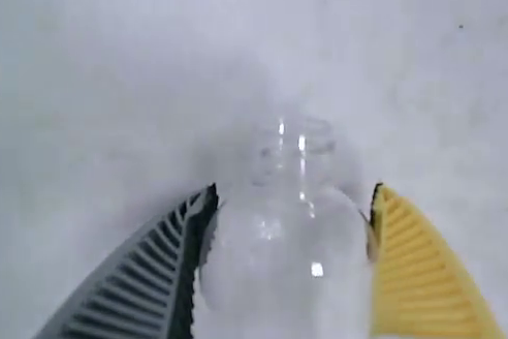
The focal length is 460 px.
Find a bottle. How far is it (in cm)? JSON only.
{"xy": [290, 233], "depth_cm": 10.7}
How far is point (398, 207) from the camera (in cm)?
11.1
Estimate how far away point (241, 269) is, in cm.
10.7
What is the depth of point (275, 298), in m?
0.104
